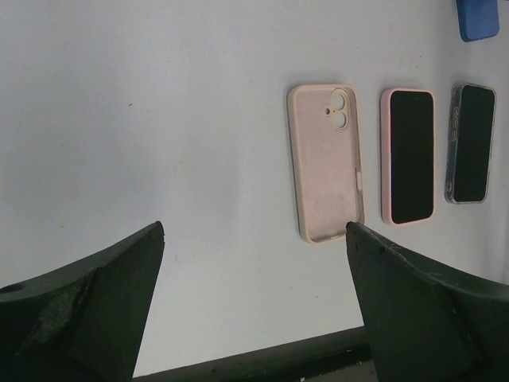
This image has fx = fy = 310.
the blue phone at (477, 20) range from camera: 38.1 cm.
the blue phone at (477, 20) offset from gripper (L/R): 27.5 cm to the right.
